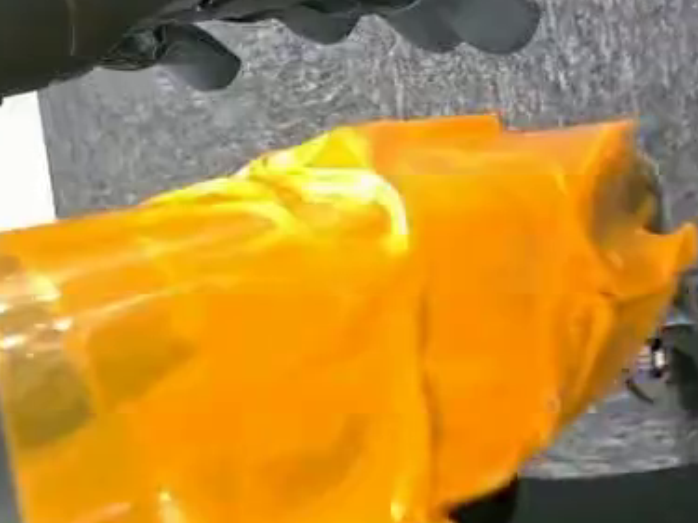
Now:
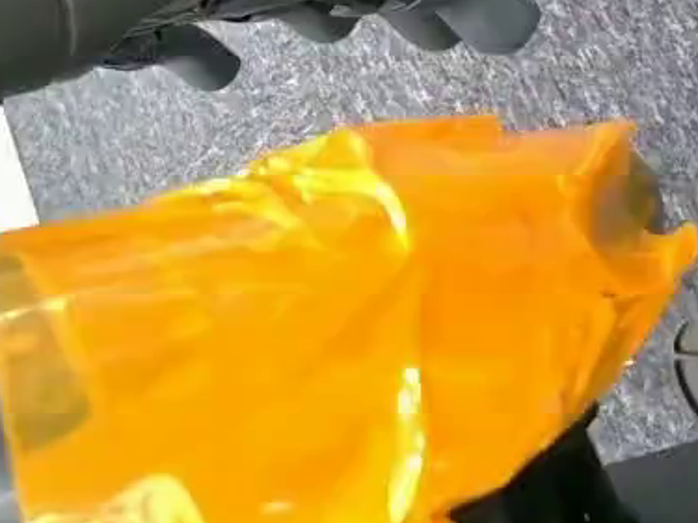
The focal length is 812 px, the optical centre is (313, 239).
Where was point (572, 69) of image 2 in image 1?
[596, 8]
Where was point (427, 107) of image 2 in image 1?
hidden
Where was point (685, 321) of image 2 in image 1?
hidden
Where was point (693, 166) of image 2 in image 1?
[684, 138]
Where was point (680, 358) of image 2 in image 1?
hidden
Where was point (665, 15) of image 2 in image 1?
out of view
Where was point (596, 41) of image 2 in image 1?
out of view
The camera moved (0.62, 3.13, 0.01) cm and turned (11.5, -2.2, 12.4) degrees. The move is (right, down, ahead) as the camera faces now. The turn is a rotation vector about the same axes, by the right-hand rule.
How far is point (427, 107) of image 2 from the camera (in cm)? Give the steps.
Match in image 1: hidden, so can't triangulate
Depth ~ 62.2 cm
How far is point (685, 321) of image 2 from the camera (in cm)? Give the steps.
Match in image 1: hidden, so can't triangulate
Depth ~ 51.3 cm
